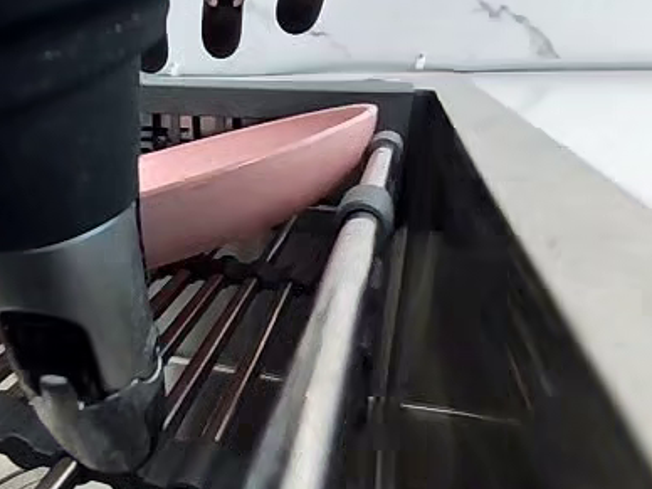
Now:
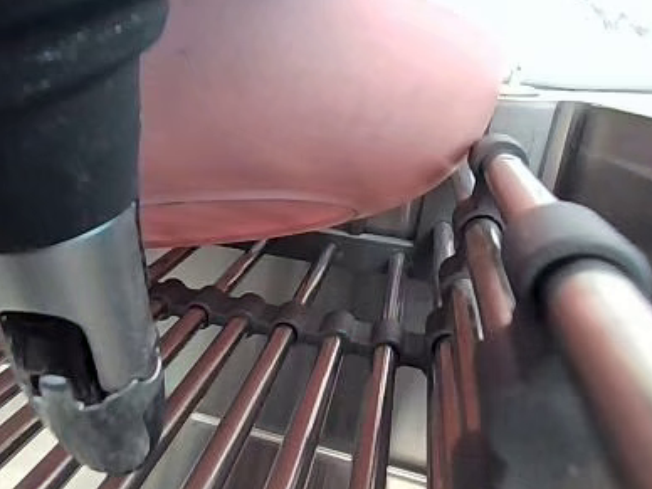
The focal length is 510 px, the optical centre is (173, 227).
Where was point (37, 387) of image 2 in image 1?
on the gripper
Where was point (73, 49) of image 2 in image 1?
on the gripper
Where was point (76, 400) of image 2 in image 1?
on the gripper
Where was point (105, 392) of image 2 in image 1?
on the gripper
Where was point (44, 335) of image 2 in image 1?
on the gripper
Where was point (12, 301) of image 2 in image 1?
on the gripper
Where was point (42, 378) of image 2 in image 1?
on the gripper
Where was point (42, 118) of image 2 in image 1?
on the gripper
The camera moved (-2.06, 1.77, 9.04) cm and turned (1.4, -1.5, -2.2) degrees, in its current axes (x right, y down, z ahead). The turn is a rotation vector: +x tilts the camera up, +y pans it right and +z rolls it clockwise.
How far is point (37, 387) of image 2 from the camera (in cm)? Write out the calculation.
In image 1: it moves with the camera, so can't triangulate
Depth ≈ 7.1 cm
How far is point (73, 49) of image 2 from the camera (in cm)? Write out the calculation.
In image 1: it moves with the camera, so can't triangulate
Depth ≈ 4.9 cm
